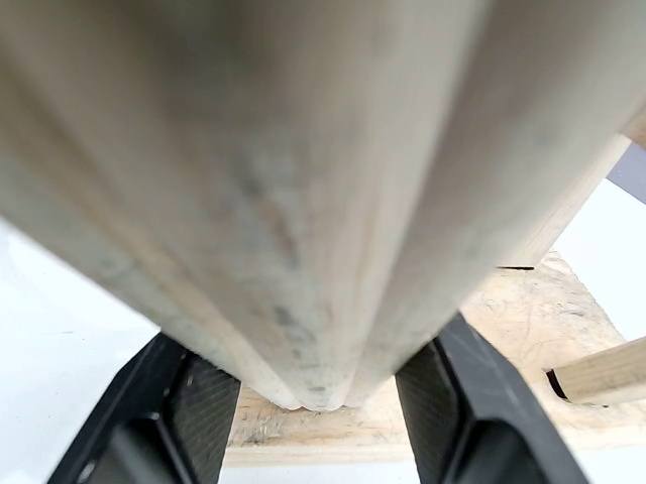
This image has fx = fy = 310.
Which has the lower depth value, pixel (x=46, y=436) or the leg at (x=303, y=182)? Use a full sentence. Looking at pixel (x=46, y=436) and the leg at (x=303, y=182), what sits nearer the lens is the leg at (x=303, y=182).
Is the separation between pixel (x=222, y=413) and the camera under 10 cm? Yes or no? yes
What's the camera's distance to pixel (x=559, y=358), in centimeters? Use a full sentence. Looking through the camera, pixel (x=559, y=358) is about 16.6 cm away.
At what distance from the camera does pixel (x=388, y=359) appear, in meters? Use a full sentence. Seen from the camera, pixel (x=388, y=359) lies at a depth of 0.069 m.
